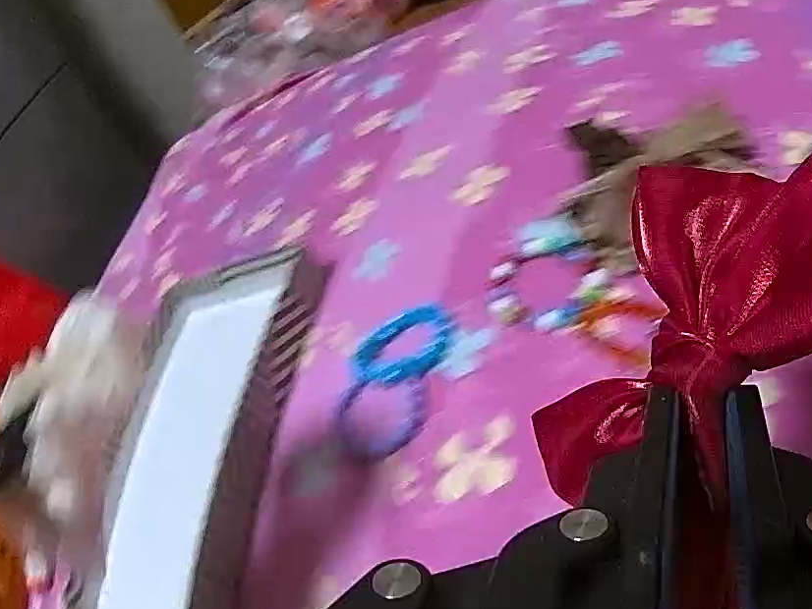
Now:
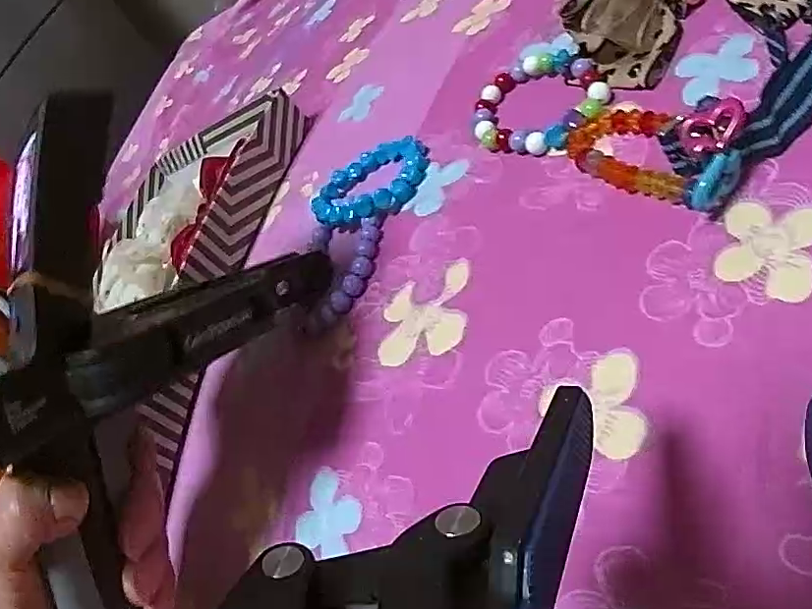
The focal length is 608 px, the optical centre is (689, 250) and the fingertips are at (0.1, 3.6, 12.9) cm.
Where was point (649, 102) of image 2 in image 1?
[640, 288]
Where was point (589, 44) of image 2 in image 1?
[588, 235]
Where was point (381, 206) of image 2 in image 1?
[417, 368]
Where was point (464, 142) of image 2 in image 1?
[482, 313]
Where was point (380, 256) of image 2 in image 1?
[423, 410]
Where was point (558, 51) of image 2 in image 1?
[557, 235]
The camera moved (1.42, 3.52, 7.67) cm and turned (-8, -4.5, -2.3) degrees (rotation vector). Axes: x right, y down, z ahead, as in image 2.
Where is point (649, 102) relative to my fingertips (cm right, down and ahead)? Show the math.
In image 1: (640, 288)
Lens distortion: small
Without the rotation = (640, 288) rotated by (8, 4.5, 2.3) degrees = (688, 202)
Shift in y = 202 - 102 = 100 px
Pixels from centre = 202 - 250 = -48 px
Depth = (focal length * move down - pixels from centre * move ahead) / shift = (608 * 3.52 - (-48) * 7.67) / 100 = (2140.16 - (-368.16)) / 100 = 2508.32 / 100 = 25.1 cm
Right of the camera: about -1.7 cm
Down from the camera: about -6.3 cm
Offset = (right, down, depth) - fingertips = (-1.7, -6.3, 25.1) - (0.1, 3.6, 12.9) = (-1.8, -9.9, 12.2) cm
Between the fingers? no
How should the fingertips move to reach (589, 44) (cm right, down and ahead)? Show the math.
In image 1: (588, 235)
Lens distortion: too large to triangulate
Estimated depth: about 25.5 cm
Right of the camera: about -4.4 cm
Down from the camera: about -9.1 cm
Offset = (right, down, depth) - fingertips = (-4.4, -9.1, 25.5) - (0.1, 3.6, 12.9) = (-4.5, -12.7, 12.6) cm
Between the fingers? no
